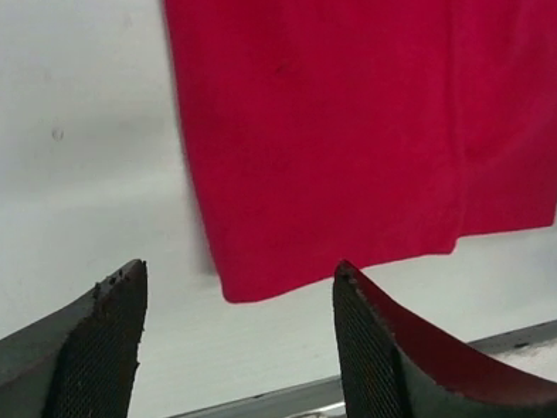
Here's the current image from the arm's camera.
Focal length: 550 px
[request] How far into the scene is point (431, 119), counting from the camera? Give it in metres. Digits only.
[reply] 0.246
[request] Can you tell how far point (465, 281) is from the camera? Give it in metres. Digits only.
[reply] 0.307
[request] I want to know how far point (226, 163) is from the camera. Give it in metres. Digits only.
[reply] 0.217
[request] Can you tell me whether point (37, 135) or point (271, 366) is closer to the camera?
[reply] point (37, 135)
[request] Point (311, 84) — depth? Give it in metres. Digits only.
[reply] 0.220
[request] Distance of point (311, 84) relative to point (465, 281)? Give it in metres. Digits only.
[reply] 0.154
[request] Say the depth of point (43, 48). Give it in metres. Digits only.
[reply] 0.183
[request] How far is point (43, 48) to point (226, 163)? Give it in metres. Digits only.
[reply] 0.077
